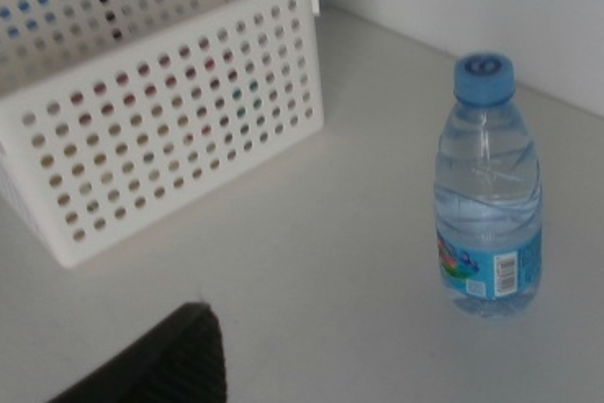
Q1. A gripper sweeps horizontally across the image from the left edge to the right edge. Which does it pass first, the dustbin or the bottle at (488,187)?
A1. The dustbin.

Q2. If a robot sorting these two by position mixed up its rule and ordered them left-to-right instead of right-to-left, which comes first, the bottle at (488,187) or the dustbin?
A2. The dustbin.

